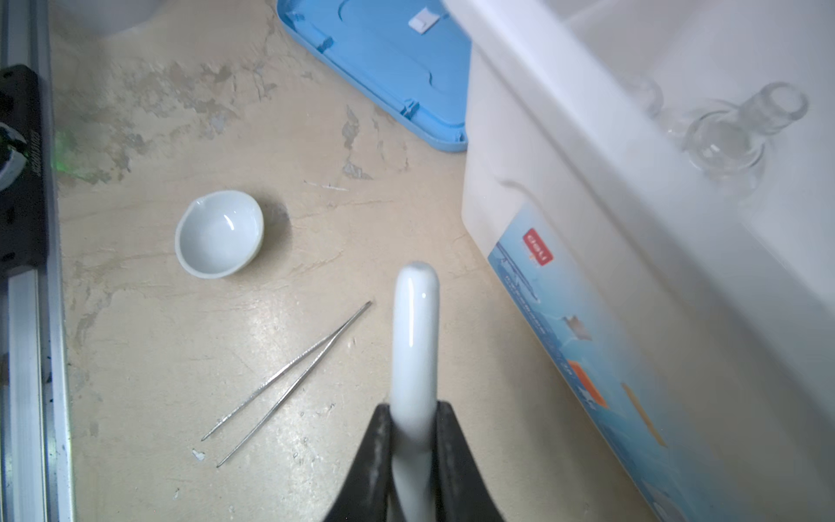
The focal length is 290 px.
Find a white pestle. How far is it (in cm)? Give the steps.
Position in the image: (410, 506)
Endpoints: (390, 392), (436, 392)
Size in pixels = 436 - 390 = 46 px
True size ~ 1.3 cm
Depth = focal length * true size / size in pixels = 290 * 1.3 / 46 = 8.2 cm
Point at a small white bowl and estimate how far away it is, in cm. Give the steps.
Position in the image: (218, 236)
Endpoints: (175, 234), (263, 234)
Size in pixels = 263 - 175 = 88 px
True size ~ 6.6 cm
Depth = focal length * true size / size in pixels = 290 * 6.6 / 88 = 21.8 cm
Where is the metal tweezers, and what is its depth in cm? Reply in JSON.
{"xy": [328, 338], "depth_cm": 21.7}
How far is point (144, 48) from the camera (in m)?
0.292
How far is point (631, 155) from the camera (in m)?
0.056
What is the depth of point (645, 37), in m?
0.169
